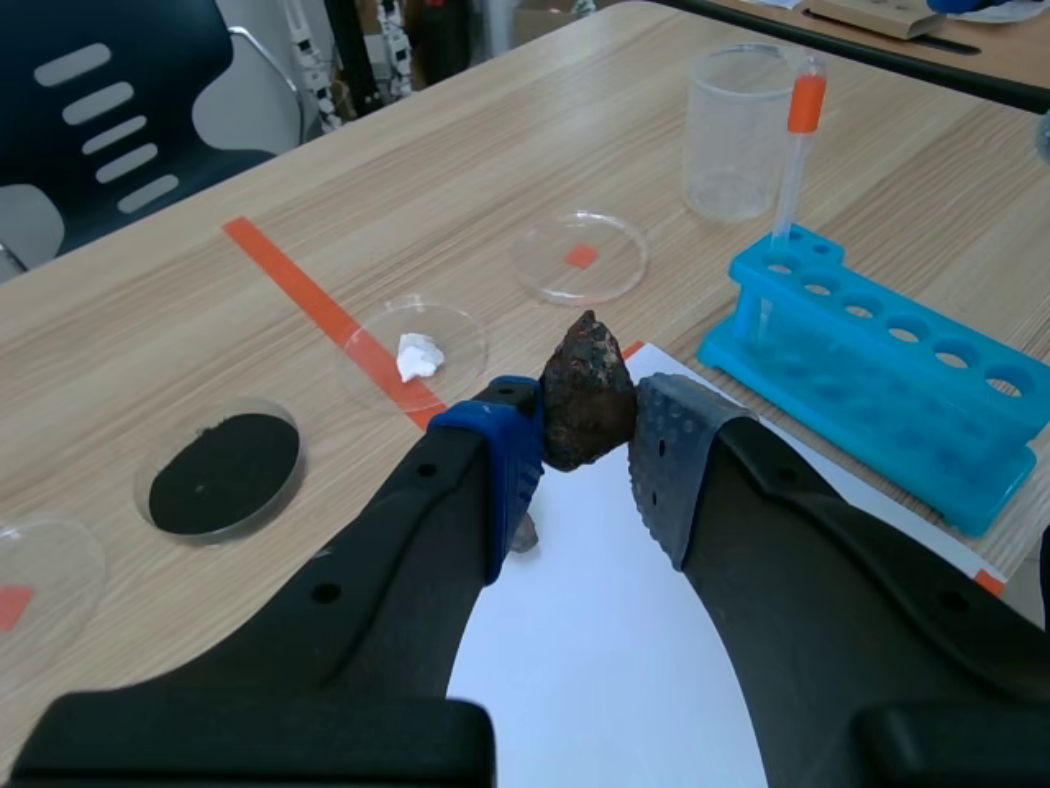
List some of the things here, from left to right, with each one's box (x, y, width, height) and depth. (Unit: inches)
clear petri dish: [0, 515, 105, 183], 12.6 in
dark blue chair: [0, 0, 300, 254], 37.3 in
orange tape strip: [0, 584, 34, 48], 12.2 in
clear petri dish: [133, 397, 174, 148], 13.7 in
black powder: [148, 414, 152, 121], 13.7 in
orange tape strip: [223, 217, 223, 213], 15.8 in
clear petri dish: [335, 296, 152, 116], 15.6 in
white paper sheet: [450, 438, 541, 350], 10.7 in
clear petri dish: [510, 210, 138, 95], 17.4 in
orange tape strip: [566, 243, 33, 26], 17.4 in
clear plastic cup: [684, 43, 120, 179], 15.1 in
blue test tube rack: [697, 225, 353, 312], 11.3 in
test tube: [771, 54, 56, 199], 10.5 in
orange tape strip: [788, 76, 39, 57], 10.6 in
orange tape strip: [975, 570, 31, 26], 10.9 in

